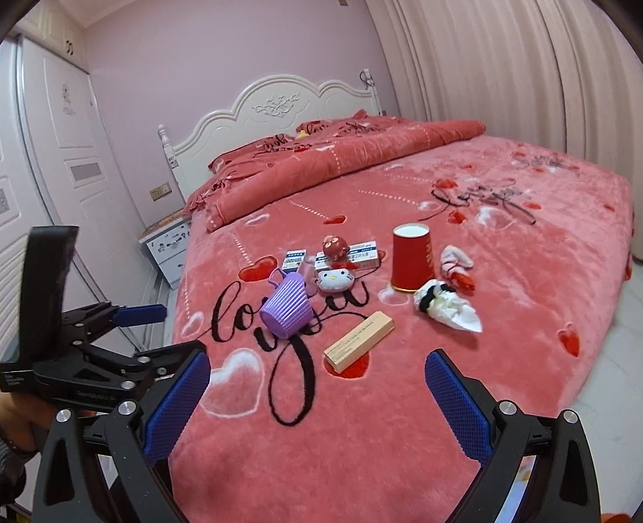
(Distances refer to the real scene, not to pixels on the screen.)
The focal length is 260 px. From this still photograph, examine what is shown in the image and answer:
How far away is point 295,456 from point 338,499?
0.199 ft

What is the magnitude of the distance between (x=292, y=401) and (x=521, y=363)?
26.0 cm

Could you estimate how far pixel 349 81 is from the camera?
6.425 ft

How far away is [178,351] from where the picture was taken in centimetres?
14.5

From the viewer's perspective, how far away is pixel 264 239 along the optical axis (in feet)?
2.165

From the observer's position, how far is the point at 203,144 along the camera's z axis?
1.725m

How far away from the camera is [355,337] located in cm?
29.4

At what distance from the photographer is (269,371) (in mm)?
297

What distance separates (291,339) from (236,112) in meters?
1.974

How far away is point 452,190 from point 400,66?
77.73 inches

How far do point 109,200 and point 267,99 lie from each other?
138.7cm

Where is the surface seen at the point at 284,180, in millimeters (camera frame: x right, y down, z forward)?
(-132, -297, 924)

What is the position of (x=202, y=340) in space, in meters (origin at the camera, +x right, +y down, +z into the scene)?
(-0.190, 0.124, 0.377)

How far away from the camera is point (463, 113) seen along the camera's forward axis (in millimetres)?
1559

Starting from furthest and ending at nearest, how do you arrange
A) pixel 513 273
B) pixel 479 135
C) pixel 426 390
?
pixel 479 135 > pixel 513 273 > pixel 426 390

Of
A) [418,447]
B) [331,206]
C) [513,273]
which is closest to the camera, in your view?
[418,447]

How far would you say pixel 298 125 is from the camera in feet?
6.457

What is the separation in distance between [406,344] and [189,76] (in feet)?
7.247

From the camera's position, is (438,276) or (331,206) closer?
(438,276)

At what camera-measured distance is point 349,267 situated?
40.7 centimetres

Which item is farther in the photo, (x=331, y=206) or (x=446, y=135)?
(x=446, y=135)

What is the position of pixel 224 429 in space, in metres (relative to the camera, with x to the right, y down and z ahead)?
(-0.107, 0.184, 0.232)

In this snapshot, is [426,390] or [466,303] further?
[466,303]
